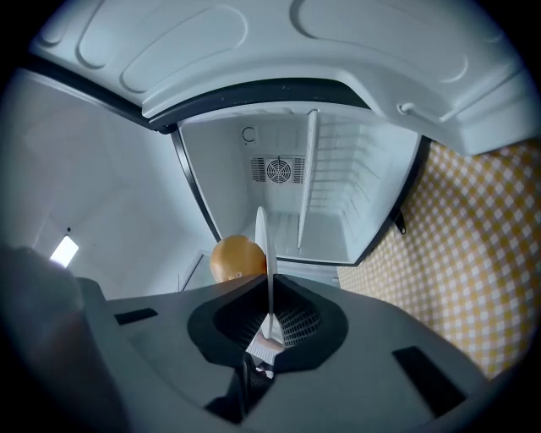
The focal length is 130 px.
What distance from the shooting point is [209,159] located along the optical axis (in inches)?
10.37

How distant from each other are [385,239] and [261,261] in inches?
13.43

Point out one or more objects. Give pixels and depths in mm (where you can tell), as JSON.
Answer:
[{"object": "fridge", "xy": [338, 195], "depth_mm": 451}, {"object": "plate", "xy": [264, 246]}, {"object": "bun", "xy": [237, 259], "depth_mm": 114}]

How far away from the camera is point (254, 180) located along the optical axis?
1.547 feet

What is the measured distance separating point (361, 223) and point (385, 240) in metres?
0.083

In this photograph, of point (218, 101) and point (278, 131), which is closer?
point (218, 101)

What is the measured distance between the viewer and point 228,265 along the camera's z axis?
0.368 ft

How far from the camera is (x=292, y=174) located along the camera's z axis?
42.7 cm

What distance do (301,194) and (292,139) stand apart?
0.200 m

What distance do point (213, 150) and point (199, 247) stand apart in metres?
1.920

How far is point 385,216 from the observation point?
22.7cm

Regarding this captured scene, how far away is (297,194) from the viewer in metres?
0.479

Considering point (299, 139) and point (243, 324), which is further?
point (299, 139)

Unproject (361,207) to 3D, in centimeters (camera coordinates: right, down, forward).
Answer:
(26.6, -2.0, 33.4)

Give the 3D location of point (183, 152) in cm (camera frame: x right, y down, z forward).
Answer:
(-16.9, -11.9, 20.4)

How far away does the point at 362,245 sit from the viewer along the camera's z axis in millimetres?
309

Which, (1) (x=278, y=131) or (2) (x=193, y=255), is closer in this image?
(1) (x=278, y=131)

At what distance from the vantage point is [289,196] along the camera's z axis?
1.613 feet
